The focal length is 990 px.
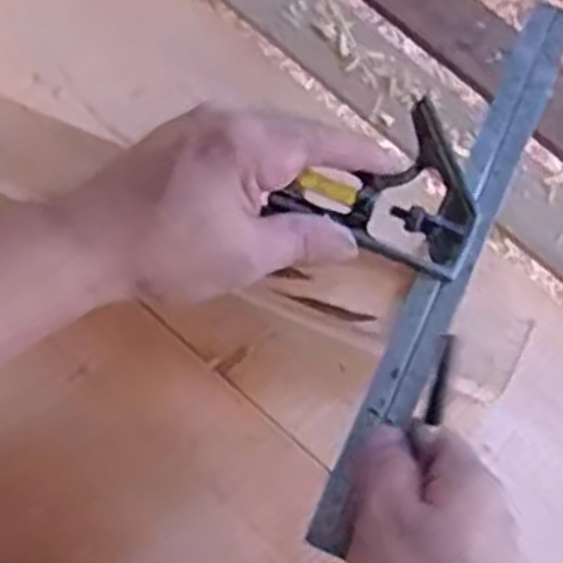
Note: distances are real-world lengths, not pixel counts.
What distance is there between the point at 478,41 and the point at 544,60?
0.076 metres

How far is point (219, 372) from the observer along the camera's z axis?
53.2cm

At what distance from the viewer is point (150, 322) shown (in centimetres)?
53.3

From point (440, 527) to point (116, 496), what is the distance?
205 mm

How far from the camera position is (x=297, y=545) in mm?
511

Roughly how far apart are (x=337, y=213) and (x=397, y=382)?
8.9 centimetres

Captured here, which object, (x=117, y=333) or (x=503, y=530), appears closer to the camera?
(x=503, y=530)

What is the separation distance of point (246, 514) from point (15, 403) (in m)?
0.133

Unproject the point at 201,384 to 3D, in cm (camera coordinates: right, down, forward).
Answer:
(-4.3, 5.5, 53.3)

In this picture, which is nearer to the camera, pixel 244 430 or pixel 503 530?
pixel 503 530

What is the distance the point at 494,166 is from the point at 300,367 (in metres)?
0.147

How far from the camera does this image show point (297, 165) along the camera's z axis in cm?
45.2

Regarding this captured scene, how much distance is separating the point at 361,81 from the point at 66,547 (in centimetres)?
30.6

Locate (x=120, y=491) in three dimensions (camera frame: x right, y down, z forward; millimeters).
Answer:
(-84, 111, 524)

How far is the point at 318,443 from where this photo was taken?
0.524 metres

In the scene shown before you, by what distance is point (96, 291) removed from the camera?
17.19 inches

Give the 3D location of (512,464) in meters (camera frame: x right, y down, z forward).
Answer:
(0.122, 0.097, 0.512)

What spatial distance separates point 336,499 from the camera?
1.514ft

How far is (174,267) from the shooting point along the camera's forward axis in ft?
1.438

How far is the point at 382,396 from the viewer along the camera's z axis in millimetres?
476

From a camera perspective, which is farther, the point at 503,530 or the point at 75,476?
the point at 75,476
